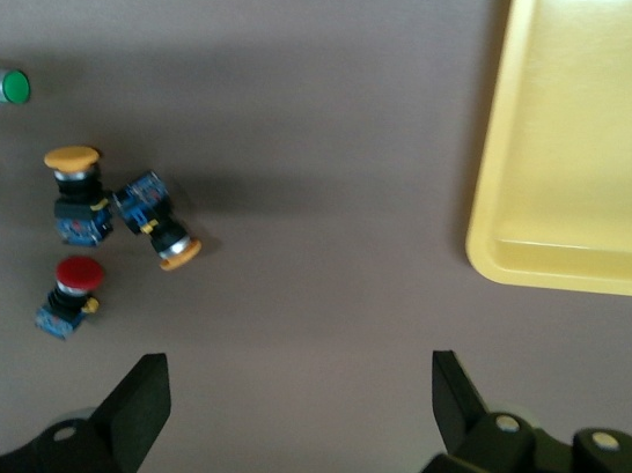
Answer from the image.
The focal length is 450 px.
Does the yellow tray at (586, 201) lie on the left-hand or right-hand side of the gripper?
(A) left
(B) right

B

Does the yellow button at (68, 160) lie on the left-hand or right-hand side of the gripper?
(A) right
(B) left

B

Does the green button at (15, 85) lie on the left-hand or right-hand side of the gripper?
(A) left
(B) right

A

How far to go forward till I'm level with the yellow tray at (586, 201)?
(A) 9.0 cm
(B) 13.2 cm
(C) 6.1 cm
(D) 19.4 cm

D

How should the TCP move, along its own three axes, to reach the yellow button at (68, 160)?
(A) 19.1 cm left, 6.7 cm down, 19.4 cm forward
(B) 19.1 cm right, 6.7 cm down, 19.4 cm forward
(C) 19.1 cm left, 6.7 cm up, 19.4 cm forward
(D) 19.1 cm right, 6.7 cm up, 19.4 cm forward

C

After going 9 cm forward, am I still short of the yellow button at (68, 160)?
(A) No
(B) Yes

B

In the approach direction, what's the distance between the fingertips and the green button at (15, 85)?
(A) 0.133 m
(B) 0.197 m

B

